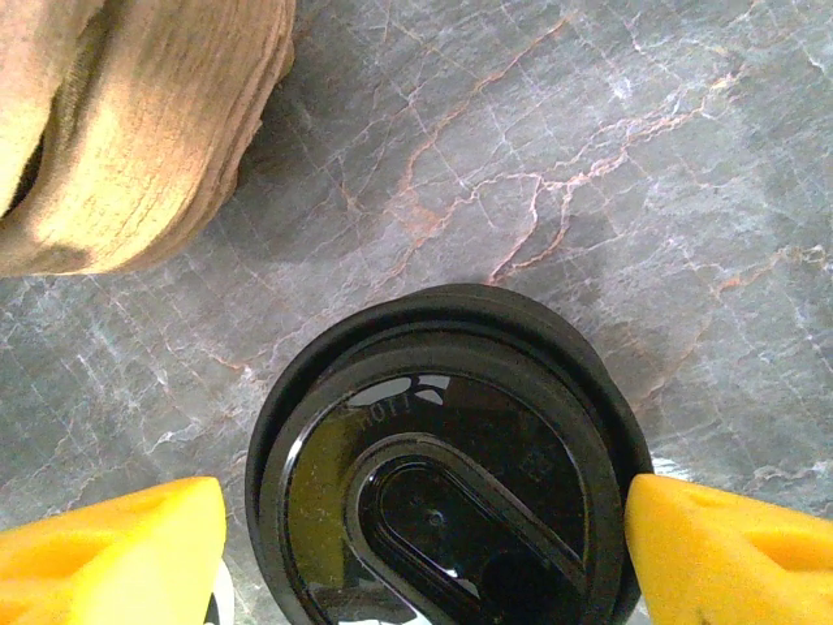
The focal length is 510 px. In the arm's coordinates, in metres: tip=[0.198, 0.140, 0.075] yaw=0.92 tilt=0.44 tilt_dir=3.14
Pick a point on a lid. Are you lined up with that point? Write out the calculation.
Lid: at (389, 378)
Where the gripper would land: (425, 497)
Error right in the picture ≈ -0.007 m
Error up in the picture ≈ 0.022 m
Picture right, in the arm's axes = (cos(yaw), sin(yaw)) = (cos(0.92), sin(0.92)) = (0.606, 0.796)
Picture up, in the arm's axes = (-sin(yaw), cos(yaw)) = (-0.796, 0.606)
Move = error right × picture right + error up × picture up = -0.007 × (0.606, 0.796) + 0.022 × (-0.796, 0.606) = (-0.022, 0.008) m
Target = tip + move = (0.198, 0.140) + (-0.022, 0.008) = (0.176, 0.148) m
Length of the move = √((-0.022)² + 0.008²) = 0.023 m
Lined up (within 0.02 m)? 0.023 ≥ 0.02, so no
